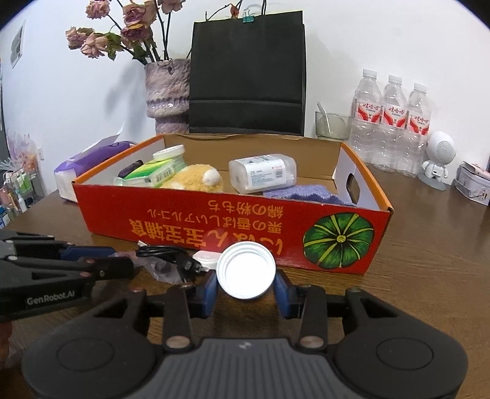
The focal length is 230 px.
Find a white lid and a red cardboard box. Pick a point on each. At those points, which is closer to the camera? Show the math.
White lid: pixel (246, 269), depth ≈ 14.3 cm
Red cardboard box: pixel (171, 224), depth ≈ 20.0 cm
Compare the depths: 14.3 < 20.0
Closer: white lid
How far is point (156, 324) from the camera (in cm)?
14.2
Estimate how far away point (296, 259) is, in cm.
19.4
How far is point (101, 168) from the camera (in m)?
0.250
